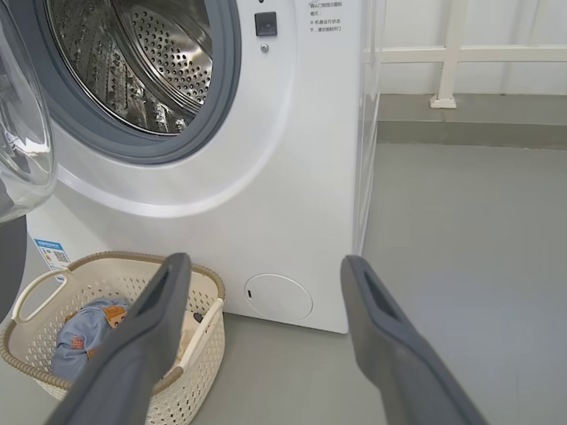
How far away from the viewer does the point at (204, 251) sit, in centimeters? roughly 54.6 centimeters
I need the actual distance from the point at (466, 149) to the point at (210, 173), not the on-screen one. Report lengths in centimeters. roughly 83.8 centimeters
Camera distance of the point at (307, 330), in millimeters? roughly 600 millimeters
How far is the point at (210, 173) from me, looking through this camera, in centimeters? roughly 48.5 centimeters
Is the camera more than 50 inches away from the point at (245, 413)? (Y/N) N
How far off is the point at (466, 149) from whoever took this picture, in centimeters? roughly 106.7 centimeters
